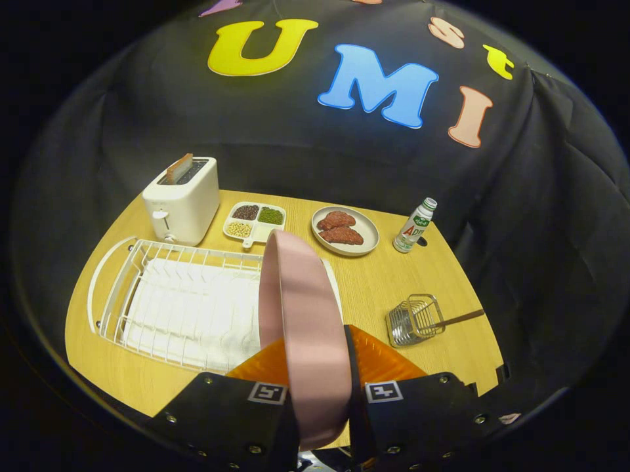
Question: How far away does pixel (155, 221) sit from the point where this was shot in mm?
Answer: 355mm from the camera.

Question: Between pixel (357, 314) and the spot @ (458, 319), which is at greater depth?
Answer: Pixel (357, 314) sits farther back.

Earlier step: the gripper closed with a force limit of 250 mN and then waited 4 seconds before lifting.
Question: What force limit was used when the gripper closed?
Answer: 250 mN.

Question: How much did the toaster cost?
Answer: Can't tell from the photo.

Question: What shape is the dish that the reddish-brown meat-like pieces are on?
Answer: Round.

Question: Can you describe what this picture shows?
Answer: A gripper holds a pink dish over a wooden table with a white dish rack, a toaster, a divided tray of small foods, a bowl of reddish-brown pieces, a bottle and a small wire basket, with colourful letters on a black curtain behind.

Question: How much more distant than the pink plate @ (304, 328) is the dish rack @ (166, 308) in mm?
Answer: I'd say 224mm.

